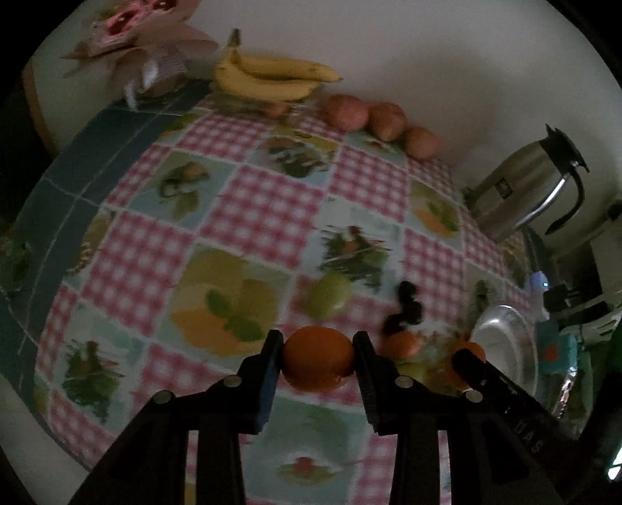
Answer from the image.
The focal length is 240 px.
Does the green fruit near (331, 291) measure more than 20 mm in width?
Answer:
Yes.
Does sliding the orange near (318, 355) across to the green fruit near (331, 291) bring it closer to the camera or take it farther from the camera?
Answer:
Farther.
